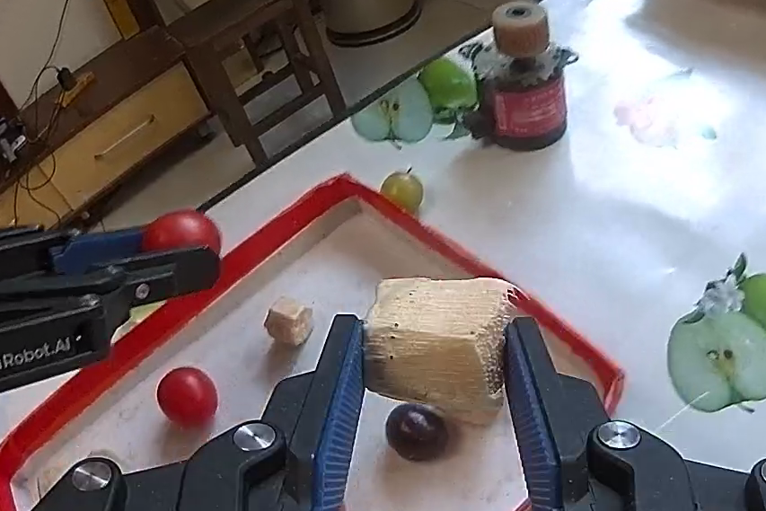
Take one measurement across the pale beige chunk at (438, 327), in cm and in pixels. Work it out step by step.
Real span ~ 2.9 cm
Endpoints: (426, 405), (447, 279)
Apparent span = sqrt((447 - 426)**2 + (405 - 279)**2) = 128 px
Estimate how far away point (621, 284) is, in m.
0.272
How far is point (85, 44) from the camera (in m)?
1.709
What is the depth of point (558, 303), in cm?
27.4
